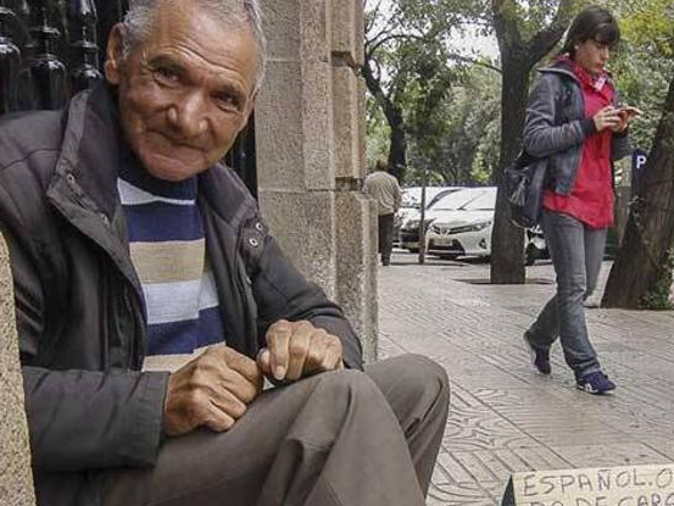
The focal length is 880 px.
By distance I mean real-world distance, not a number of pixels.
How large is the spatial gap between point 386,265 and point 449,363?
10666 millimetres

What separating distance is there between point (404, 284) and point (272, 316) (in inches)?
381

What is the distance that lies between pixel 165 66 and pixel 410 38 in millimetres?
13851

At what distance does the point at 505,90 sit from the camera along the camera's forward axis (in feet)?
39.9

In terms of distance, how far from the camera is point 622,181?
2173 centimetres

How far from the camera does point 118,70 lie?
2043 mm

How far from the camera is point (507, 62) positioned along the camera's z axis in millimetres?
11920

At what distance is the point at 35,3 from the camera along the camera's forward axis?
2083 mm

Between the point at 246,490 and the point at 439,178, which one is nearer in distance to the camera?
the point at 246,490

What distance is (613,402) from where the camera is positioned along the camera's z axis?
15.1 ft

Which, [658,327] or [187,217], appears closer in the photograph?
[187,217]

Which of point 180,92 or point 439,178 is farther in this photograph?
point 439,178

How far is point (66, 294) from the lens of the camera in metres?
1.75

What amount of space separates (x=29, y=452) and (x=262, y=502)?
432 mm

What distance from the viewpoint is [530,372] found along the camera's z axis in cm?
539

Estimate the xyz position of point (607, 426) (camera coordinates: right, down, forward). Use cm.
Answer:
(128, 82, 415)

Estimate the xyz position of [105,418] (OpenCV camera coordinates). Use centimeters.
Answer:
(-41, 30, 156)

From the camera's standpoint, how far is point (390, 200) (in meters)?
15.1

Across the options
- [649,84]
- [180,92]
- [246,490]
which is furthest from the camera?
[649,84]

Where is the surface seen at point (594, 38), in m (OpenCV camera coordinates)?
(1.34, -1.12, 4.59)

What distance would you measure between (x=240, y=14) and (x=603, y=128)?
2989 millimetres

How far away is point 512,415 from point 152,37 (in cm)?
301

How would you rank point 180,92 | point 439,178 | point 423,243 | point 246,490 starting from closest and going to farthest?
point 246,490, point 180,92, point 423,243, point 439,178
